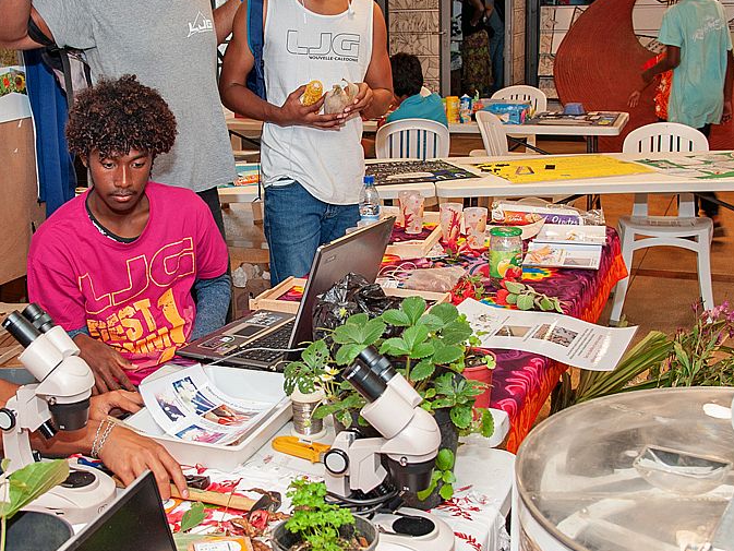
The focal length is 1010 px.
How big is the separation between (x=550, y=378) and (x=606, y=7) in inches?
298

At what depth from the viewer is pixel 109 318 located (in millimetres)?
2507

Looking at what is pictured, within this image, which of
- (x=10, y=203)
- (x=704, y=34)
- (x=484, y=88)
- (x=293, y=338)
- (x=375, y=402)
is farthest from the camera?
(x=484, y=88)

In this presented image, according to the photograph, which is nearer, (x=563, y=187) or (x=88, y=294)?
(x=88, y=294)

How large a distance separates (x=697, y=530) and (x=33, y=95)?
11.1 feet

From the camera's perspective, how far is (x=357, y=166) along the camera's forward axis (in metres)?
3.39

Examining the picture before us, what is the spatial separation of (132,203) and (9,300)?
7.02ft

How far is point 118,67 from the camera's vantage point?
301 centimetres

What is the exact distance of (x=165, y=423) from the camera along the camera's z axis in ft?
6.38

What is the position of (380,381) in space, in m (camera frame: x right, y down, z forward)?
(0.02, 0.16, 1.51)

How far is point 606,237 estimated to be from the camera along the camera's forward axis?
137 inches

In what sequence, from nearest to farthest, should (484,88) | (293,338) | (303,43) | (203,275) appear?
(293,338), (203,275), (303,43), (484,88)

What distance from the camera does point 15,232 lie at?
3.94 metres

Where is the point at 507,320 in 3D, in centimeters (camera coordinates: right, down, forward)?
(36, 12, 267)

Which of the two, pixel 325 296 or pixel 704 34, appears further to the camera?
pixel 704 34

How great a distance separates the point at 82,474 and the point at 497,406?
34.1 inches

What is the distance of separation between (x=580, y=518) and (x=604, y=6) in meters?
8.83

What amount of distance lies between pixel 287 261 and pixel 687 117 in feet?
14.1

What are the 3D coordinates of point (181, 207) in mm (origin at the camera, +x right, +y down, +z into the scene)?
(-492, -179, 2652)

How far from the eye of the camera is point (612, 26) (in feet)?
31.1

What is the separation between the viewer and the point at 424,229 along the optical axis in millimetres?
3696

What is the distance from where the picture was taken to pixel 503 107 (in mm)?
7030

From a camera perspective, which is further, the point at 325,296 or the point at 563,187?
the point at 563,187
